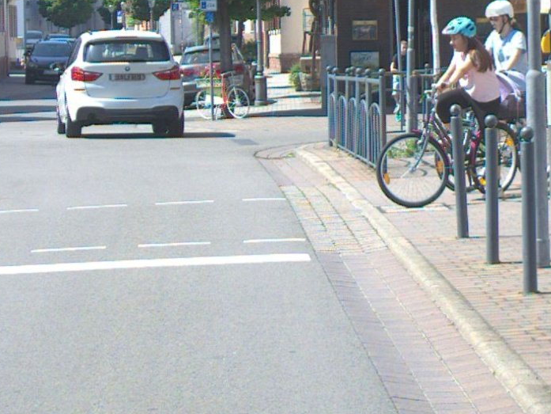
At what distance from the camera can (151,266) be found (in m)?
17.5

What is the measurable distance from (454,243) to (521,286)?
2.94 m

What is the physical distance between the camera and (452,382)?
12105mm

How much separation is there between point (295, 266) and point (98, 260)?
1.62 metres

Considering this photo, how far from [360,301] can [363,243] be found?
370cm

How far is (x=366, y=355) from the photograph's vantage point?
1286 cm

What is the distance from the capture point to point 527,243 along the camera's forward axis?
1796 centimetres

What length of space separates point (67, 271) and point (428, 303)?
3236 millimetres

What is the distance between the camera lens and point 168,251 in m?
18.7

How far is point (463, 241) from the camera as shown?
18.2 metres

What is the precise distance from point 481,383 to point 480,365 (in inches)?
19.5

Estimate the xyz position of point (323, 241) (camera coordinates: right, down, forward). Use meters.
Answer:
(0.34, 0.24, 19.24)

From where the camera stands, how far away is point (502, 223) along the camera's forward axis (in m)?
19.5

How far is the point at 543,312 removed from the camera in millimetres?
14067

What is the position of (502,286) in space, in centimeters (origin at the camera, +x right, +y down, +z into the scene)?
(129, 45, 1546)

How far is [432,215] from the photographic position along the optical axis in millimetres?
20434

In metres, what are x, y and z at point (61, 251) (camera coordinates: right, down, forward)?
(-1.50, 0.31, 18.98)

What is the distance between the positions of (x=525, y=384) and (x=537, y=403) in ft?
1.79
